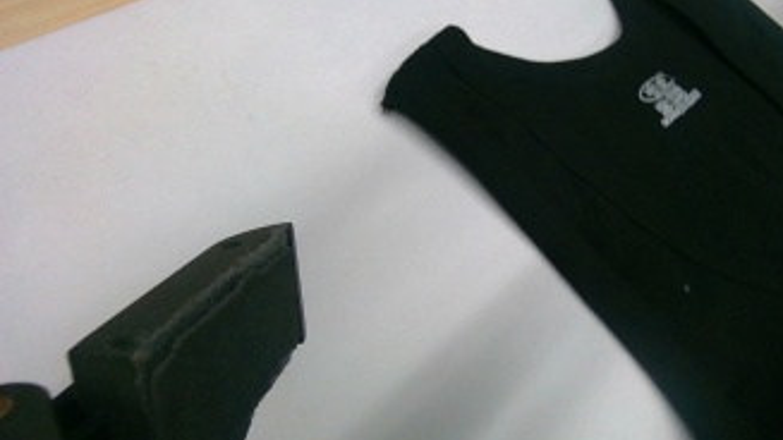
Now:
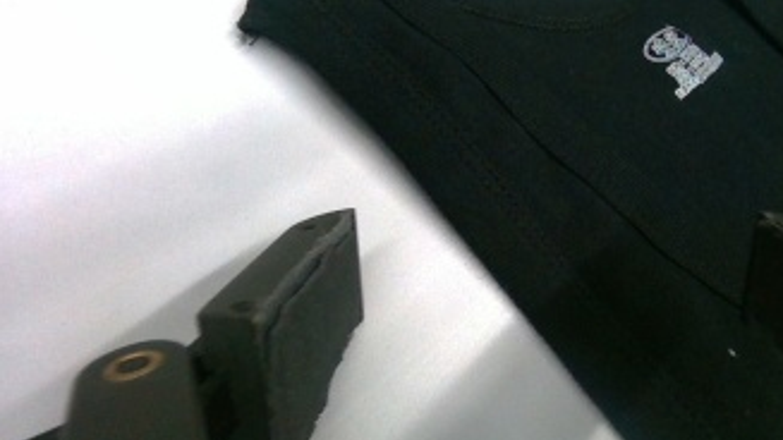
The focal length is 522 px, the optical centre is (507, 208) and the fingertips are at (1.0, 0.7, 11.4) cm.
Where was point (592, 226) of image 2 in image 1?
[596, 213]
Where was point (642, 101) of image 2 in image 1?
[636, 131]
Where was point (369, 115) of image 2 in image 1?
[459, 153]
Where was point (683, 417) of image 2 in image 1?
[649, 322]
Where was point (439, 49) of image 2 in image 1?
[499, 108]
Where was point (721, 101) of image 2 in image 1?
[697, 126]
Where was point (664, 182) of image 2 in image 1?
[649, 184]
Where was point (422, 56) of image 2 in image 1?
[489, 114]
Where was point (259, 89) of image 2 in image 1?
[394, 141]
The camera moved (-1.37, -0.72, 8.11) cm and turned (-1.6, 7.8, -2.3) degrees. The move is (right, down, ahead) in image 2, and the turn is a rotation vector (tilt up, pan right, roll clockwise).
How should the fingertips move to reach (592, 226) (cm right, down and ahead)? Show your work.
Match in image 1: (596, 213)
Lens distortion: small
Without the rotation = (596, 213) rotated by (1.6, -7.8, 2.3) degrees = (524, 201)
Parallax in x = 524 − 592 = -68 px
Pixels from centre = 524 − 507 = 17 px
Depth = (focal length × move right − pixels from centre × move ahead) ÷ parallax = (522 × (-1.37) − 17 × 8.11) ÷ (-68) = (-715.14 − 137.87) ÷ (-68) = -853.01 ÷ (-68) = 12.5 cm
Right of the camera = (x − centre x) × depth ÷ focal length = (592 − 507) × 12.5 ÷ 522 = 2.0 cm
Down from the camera = (y − centre y) × depth ÷ focal length = (226 − 208) × 12.5 ÷ 522 = 0.4 cm
Offset = (right, down, depth) − fingertips = (2.0, 0.4, 12.5) − (1.0, 0.7, 11.4) = (1.0, -0.3, 1.1) cm
Between the fingers? maybe
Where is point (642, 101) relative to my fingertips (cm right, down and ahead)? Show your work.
Match in image 1: (636, 131)
Lens distortion: small
Without the rotation = (636, 131) rotated by (1.6, -7.8, 2.3) degrees = (566, 122)
Parallax in x = 566 − 642 = -76 px
Pixels from centre = 566 − 507 = 59 px
Depth = (focal length × move right − pixels from centre × move ahead) ÷ parallax = (522 × (-1.37) − 59 × 8.11) ÷ (-76) = (-715.14 − 478.49) ÷ (-76) = -1193.63 ÷ (-76) = 15.7 cm
Right of the camera = (x − centre x) × depth ÷ focal length = (642 − 507) × 15.7 ÷ 522 = 4.1 cm
Down from the camera = (y − centre y) × depth ÷ focal length = (101 − 208) × 15.7 ÷ 522 = -3.2 cm
Offset = (right, down, depth) − fingertips = (4.1, -3.2, 15.7) − (1.0, 0.7, 11.4) = (3.1, -3.9, 4.3) cm
Between the fingers? no
